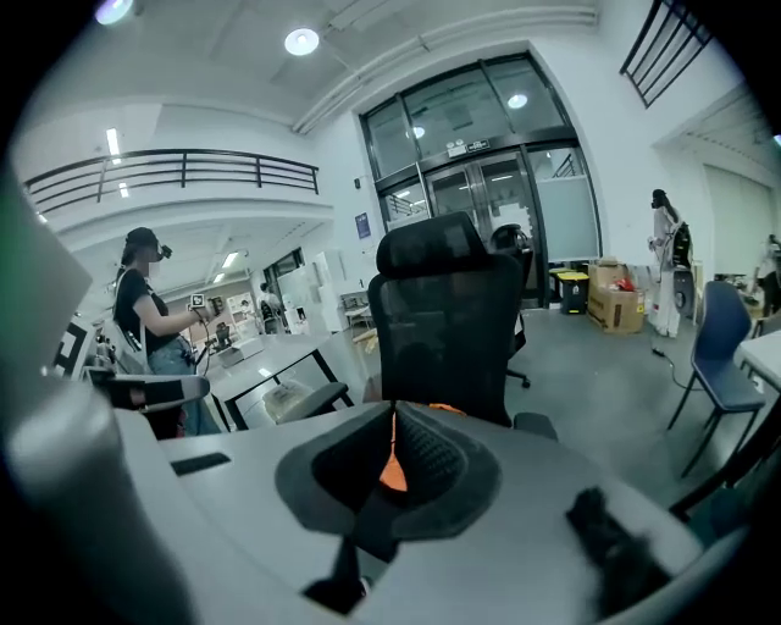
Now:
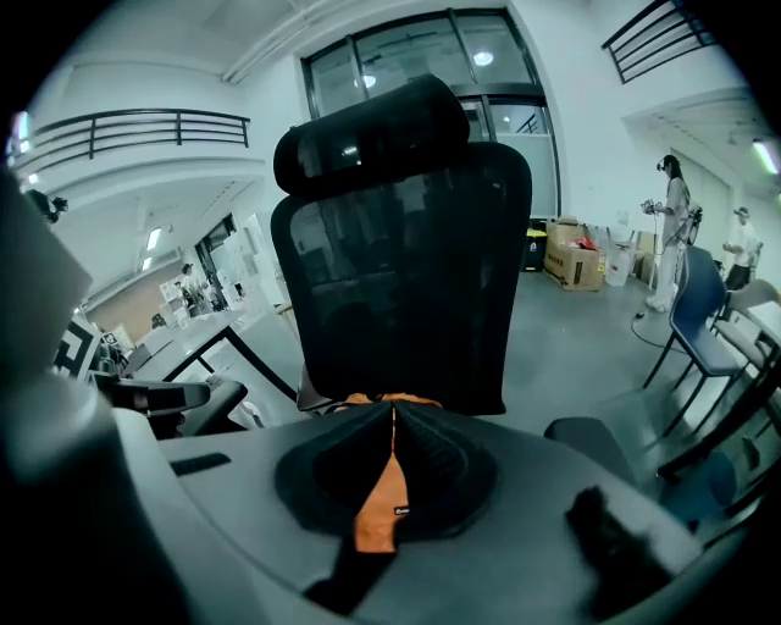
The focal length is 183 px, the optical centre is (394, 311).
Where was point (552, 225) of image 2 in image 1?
[593, 267]
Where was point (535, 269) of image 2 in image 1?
[578, 311]
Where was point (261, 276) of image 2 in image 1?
[323, 305]
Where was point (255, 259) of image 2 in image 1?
[320, 290]
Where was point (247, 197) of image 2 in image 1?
[315, 236]
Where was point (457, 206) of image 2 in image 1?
[479, 296]
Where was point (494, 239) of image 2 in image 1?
[499, 315]
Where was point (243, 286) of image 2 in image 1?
[305, 311]
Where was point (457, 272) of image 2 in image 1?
[478, 332]
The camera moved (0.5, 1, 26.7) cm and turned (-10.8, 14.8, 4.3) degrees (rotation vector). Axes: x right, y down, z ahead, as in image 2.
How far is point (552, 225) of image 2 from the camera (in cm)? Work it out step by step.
Match in image 1: (593, 267)
Lens distortion: too large to triangulate
Depth ≈ 177.3 cm
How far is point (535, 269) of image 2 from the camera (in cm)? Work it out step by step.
Match in image 1: (578, 311)
Lens distortion: too large to triangulate
Depth ≈ 213.8 cm
